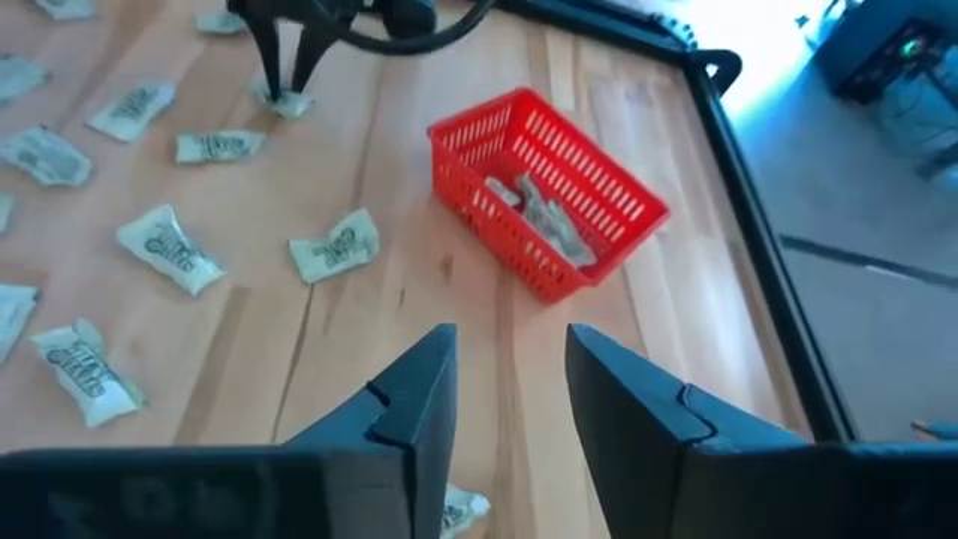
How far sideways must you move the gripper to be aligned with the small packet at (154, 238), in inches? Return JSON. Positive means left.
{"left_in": 8}
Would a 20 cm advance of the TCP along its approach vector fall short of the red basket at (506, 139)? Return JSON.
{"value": true}
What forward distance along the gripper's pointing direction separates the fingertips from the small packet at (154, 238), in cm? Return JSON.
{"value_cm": 17}
